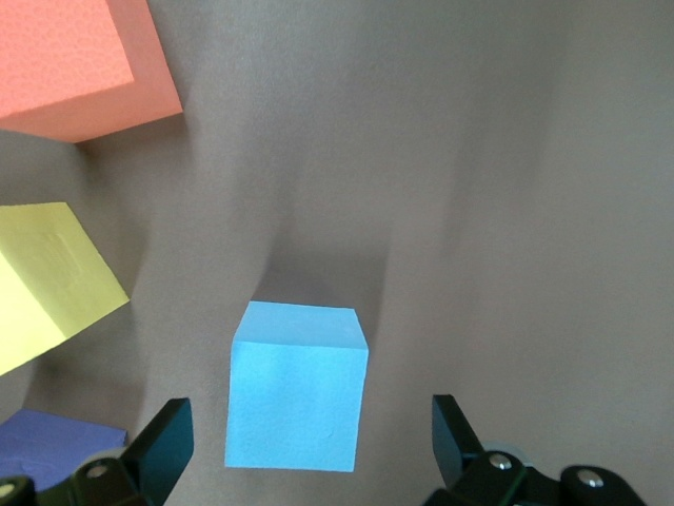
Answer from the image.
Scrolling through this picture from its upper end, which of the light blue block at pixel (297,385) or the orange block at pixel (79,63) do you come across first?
The orange block.

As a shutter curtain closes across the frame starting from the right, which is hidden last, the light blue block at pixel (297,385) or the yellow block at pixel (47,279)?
The yellow block.

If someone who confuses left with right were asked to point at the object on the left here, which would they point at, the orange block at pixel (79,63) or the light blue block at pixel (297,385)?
The light blue block.

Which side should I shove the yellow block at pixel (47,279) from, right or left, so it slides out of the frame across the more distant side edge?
Left.

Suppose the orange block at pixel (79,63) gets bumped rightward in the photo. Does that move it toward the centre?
Yes.

